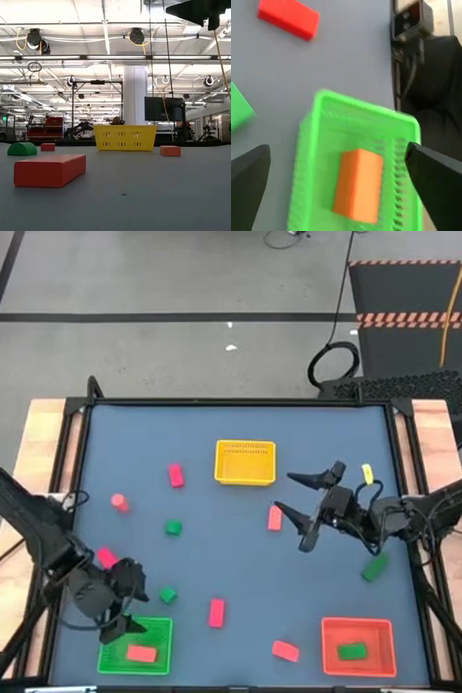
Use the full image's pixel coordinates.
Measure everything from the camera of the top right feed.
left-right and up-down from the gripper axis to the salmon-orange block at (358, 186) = right: 2.9 centimetres and down: 7.6 centimetres
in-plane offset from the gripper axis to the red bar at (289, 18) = left: 4.2 centimetres and up: 7.9 centimetres
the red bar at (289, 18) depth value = 22.0 centimetres
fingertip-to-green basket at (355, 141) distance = 14.1 centimetres
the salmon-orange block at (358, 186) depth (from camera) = 20.0 centimetres
